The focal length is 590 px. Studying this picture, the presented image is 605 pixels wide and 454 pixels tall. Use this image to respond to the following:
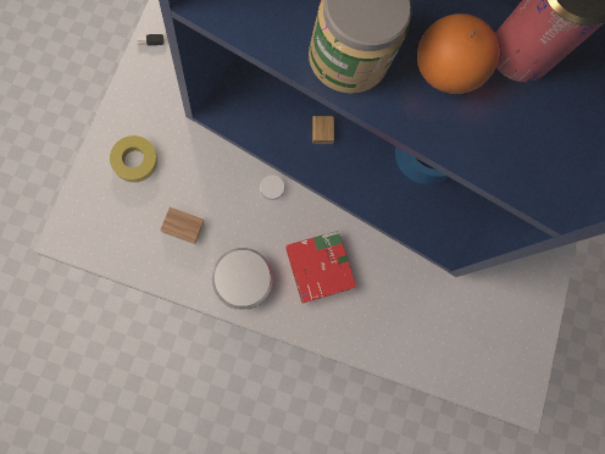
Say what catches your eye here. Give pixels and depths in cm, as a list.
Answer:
- block (322, 129): 88.5 cm
- can (242, 278): 82.9 cm

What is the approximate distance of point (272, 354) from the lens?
4.934ft

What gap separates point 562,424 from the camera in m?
1.549

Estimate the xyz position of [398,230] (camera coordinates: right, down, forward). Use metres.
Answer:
(0.140, 0.004, 0.888)

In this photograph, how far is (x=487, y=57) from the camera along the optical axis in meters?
0.544

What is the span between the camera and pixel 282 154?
35.08 inches

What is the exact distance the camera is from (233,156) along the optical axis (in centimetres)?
89.6

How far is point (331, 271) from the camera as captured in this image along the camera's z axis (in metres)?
0.850

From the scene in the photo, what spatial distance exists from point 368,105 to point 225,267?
34.5 centimetres

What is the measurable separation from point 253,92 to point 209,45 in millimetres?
150

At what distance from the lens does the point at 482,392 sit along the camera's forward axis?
0.871m

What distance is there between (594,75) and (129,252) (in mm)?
629

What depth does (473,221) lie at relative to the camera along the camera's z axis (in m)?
0.903

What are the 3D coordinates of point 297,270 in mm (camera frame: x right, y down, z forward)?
(-9, 60, 845)

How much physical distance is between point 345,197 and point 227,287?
220mm
